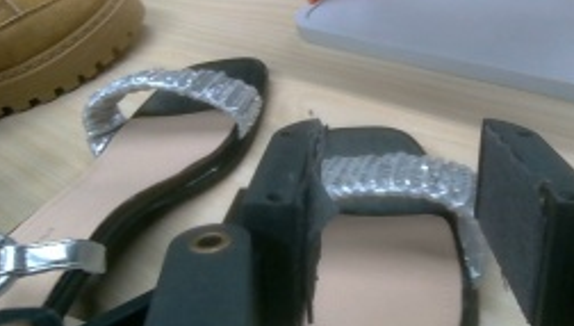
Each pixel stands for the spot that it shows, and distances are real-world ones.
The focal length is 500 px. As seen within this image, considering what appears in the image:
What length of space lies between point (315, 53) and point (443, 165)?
177mm

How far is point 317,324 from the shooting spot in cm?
18.0

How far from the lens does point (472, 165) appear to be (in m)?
0.230

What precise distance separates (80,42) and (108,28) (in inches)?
0.92

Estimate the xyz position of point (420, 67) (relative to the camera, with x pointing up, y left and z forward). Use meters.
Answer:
(0.059, -0.083, 0.297)

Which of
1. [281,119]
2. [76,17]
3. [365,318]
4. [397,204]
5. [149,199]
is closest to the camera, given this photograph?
[365,318]

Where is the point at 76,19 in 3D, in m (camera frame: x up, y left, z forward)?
(0.106, 0.153, 0.380)

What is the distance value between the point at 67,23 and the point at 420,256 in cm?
31.5

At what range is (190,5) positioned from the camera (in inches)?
17.92

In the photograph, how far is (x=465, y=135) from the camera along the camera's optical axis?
0.804ft

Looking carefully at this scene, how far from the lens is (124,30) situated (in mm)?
403

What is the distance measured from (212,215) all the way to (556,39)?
0.215 meters

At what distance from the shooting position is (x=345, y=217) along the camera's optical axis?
0.209 metres

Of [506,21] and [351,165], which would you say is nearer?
[351,165]

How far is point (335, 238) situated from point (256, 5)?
0.275 metres

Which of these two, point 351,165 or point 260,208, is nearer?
point 260,208

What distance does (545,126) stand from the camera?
0.232 metres

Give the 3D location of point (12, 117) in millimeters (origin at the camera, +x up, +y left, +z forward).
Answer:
(34, 198, 388)

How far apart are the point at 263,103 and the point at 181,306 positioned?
26.2 cm

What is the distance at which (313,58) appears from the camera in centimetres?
33.7

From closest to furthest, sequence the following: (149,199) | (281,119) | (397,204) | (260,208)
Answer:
1. (260,208)
2. (397,204)
3. (149,199)
4. (281,119)

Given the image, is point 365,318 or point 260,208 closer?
point 260,208

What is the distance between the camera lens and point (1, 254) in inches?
6.96
